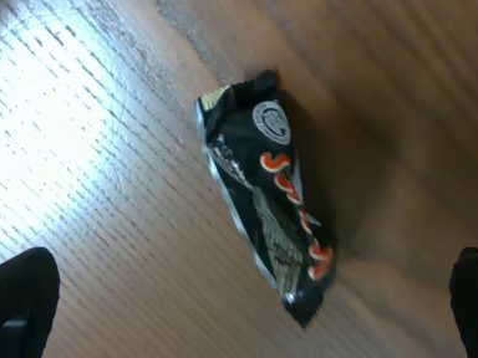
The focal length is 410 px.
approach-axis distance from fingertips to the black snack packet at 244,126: 4.3 centimetres
